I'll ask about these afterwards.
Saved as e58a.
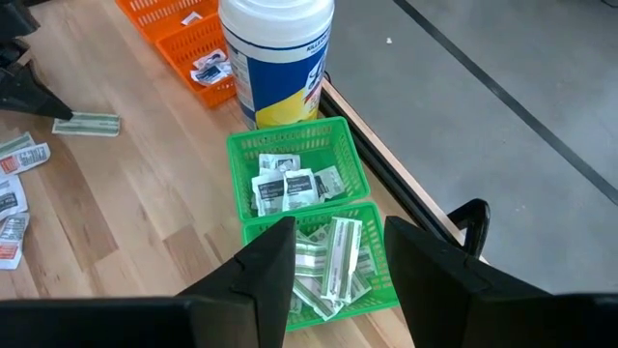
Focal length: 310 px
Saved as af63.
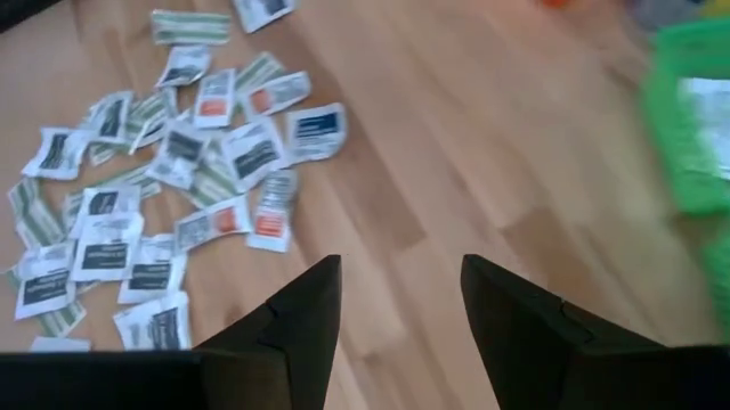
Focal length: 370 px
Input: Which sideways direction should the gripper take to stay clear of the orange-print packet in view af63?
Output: Right.
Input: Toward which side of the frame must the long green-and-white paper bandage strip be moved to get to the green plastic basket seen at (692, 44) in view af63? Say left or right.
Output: Right.
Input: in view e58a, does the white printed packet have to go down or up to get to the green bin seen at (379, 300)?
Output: Down.
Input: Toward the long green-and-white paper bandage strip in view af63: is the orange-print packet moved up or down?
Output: Up.
